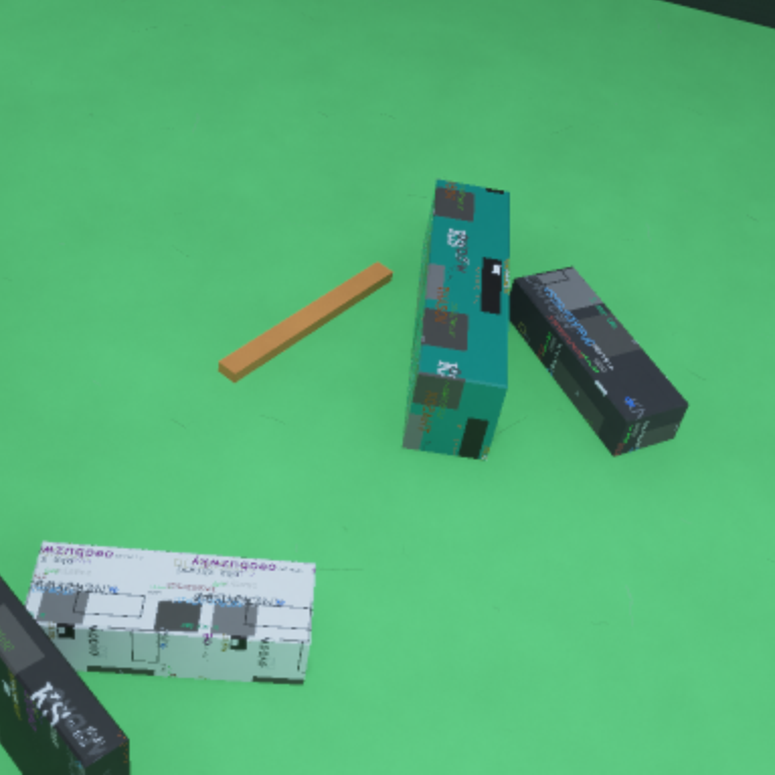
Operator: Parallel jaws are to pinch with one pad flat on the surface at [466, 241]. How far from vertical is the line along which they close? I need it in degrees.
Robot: 0 deg.
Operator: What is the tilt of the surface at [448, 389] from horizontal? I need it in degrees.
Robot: 89 deg.
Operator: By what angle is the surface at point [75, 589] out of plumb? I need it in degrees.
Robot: 90 deg.
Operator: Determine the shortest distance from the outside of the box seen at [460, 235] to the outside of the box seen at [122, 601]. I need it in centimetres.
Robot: 8 cm.
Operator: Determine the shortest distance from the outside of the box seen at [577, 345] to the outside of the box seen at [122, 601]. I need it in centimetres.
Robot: 15 cm.
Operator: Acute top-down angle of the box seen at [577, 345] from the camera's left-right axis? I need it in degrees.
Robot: 64 deg.
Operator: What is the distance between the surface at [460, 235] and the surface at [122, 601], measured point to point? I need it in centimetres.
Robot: 22 cm.
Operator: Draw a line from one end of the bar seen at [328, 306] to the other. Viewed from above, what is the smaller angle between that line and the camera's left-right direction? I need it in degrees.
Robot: 50 deg.
